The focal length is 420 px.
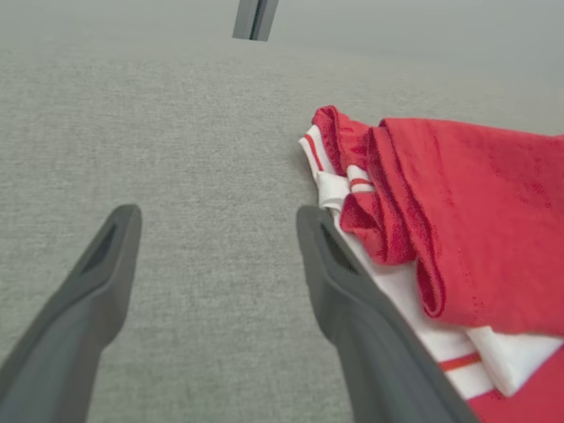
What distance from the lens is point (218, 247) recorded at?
0.178 m

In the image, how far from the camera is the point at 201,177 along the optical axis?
205 millimetres

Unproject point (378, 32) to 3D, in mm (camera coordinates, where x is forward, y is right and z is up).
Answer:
(723, 166, 311)

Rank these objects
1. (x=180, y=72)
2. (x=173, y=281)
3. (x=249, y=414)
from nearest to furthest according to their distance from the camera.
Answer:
(x=249, y=414) → (x=173, y=281) → (x=180, y=72)

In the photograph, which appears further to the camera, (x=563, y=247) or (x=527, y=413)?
(x=563, y=247)

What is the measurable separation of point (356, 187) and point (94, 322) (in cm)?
15.1

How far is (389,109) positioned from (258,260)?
0.186 metres

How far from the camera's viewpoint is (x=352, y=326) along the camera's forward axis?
7.6 cm

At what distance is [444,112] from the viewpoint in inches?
13.20

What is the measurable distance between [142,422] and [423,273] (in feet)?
0.396

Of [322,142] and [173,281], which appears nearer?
[173,281]

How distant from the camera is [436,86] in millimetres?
381

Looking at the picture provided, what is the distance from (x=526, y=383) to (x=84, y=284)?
0.167 metres

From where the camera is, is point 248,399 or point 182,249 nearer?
point 248,399

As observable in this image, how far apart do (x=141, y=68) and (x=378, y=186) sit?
0.181 meters

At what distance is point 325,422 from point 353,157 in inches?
4.89

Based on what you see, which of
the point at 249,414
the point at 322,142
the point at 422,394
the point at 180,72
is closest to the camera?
the point at 422,394

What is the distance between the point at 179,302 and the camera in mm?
155

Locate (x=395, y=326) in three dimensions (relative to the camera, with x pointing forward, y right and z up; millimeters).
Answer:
(74, 19, -19)

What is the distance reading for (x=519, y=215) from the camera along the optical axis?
199 millimetres

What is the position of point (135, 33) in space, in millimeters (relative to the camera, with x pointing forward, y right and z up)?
(321, -118, 146)

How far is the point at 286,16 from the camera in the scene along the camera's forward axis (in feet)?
2.176

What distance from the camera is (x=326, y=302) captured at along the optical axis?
3.33 inches
